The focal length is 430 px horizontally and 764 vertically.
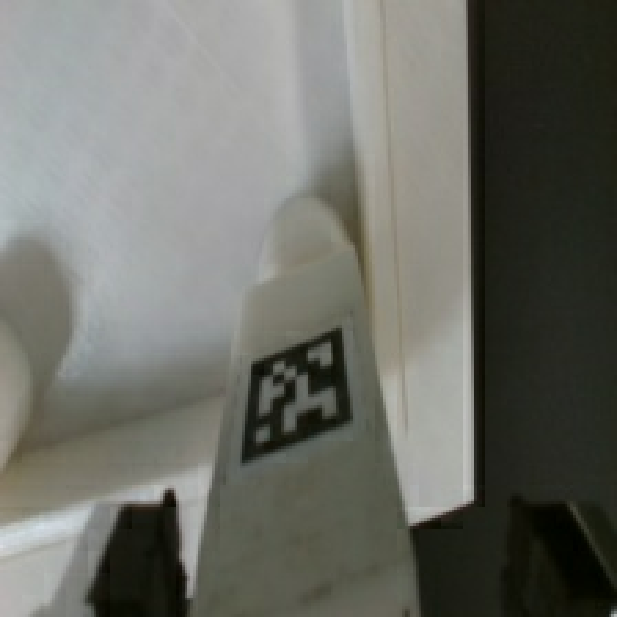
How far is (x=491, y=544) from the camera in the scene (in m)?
0.18

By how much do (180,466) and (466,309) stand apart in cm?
9.2

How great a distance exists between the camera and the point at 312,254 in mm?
129

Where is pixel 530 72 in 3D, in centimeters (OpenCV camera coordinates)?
(7.0, -4.2, 14.0)

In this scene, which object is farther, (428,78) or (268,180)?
(268,180)

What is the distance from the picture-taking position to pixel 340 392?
0.08 meters

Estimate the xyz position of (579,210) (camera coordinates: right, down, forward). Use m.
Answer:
(0.093, -0.018, 0.152)

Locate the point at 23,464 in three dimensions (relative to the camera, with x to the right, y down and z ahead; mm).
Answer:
(-101, 32, 152)

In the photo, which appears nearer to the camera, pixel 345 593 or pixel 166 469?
pixel 345 593

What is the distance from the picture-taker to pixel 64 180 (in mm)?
139

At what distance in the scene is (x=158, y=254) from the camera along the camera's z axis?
14.5 centimetres

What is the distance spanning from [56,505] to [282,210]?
0.09 meters

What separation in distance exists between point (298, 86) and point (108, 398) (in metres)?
0.09

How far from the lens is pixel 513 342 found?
0.16 m

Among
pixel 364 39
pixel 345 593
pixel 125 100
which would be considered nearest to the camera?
pixel 345 593

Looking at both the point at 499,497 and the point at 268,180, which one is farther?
the point at 499,497

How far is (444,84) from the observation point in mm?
112

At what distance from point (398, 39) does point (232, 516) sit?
0.08 metres

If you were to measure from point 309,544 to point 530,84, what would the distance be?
12.1 cm

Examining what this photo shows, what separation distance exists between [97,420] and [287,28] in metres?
0.10

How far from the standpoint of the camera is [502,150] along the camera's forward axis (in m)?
0.15

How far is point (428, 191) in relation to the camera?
11.8cm

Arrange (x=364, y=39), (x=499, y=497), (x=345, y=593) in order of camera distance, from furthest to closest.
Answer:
1. (x=499, y=497)
2. (x=364, y=39)
3. (x=345, y=593)
